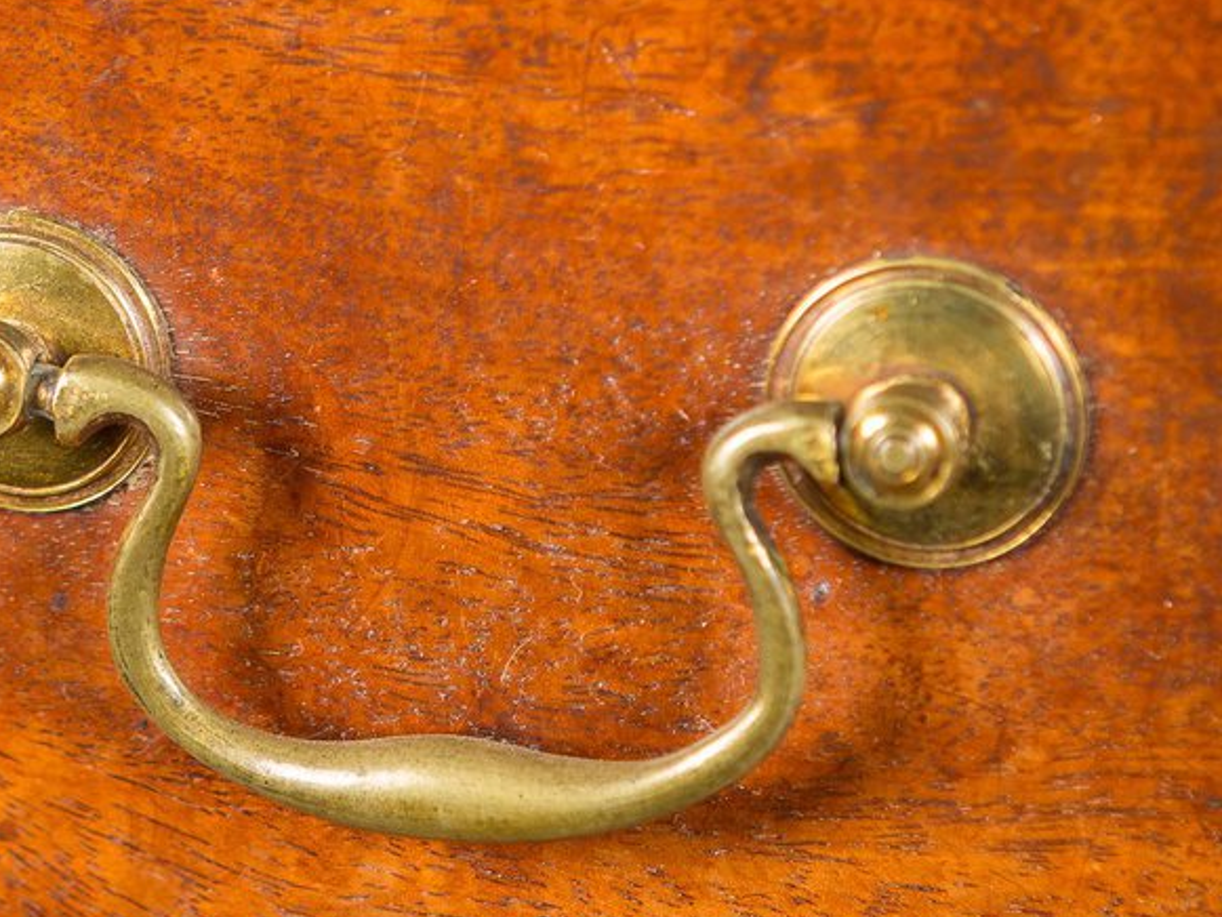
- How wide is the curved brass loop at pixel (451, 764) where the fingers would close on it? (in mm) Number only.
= 67
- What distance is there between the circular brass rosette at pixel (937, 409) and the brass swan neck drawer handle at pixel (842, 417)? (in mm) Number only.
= 9
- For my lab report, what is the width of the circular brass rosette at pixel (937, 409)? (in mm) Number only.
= 30
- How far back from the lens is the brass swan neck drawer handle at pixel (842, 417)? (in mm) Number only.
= 273
